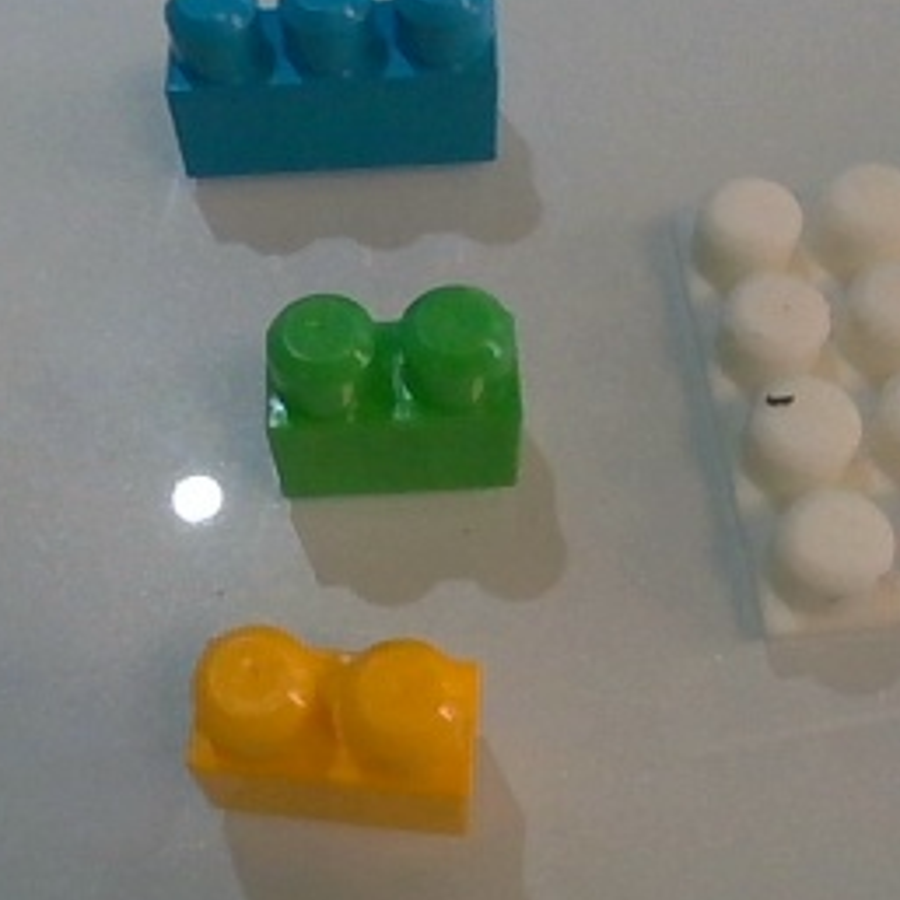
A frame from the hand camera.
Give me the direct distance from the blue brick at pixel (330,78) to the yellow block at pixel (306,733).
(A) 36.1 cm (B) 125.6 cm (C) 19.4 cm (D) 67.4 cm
(C)

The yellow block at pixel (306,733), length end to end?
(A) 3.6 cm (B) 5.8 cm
(B)

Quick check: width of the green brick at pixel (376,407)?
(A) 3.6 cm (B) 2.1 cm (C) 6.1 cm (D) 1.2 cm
(C)

